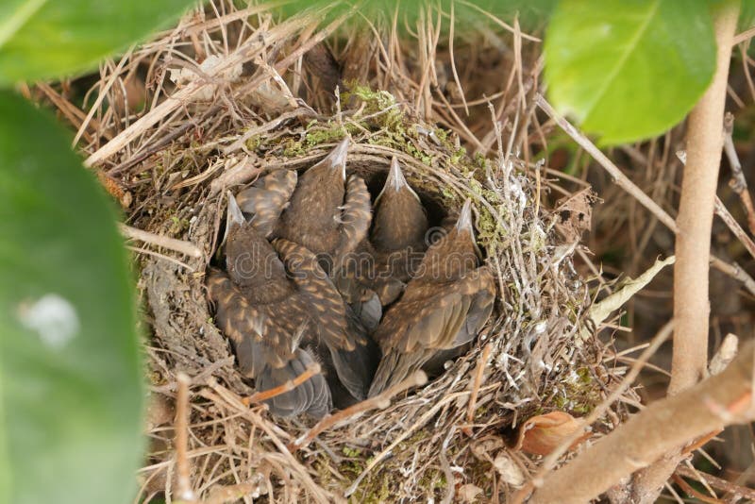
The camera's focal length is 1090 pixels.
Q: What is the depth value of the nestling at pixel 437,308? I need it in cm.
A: 36.7 cm or so.
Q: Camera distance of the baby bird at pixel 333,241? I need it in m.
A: About 0.409 m from the camera.
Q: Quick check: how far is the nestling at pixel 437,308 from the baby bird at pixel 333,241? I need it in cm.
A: The distance is about 6.1 cm.
